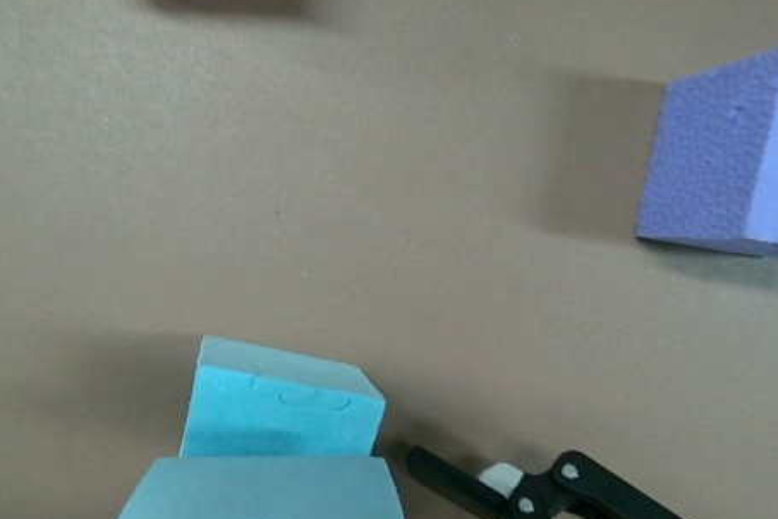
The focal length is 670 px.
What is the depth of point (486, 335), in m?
0.264
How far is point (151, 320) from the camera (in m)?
0.252
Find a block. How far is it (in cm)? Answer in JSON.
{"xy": [260, 401], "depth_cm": 20.0}
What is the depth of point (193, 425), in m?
0.200
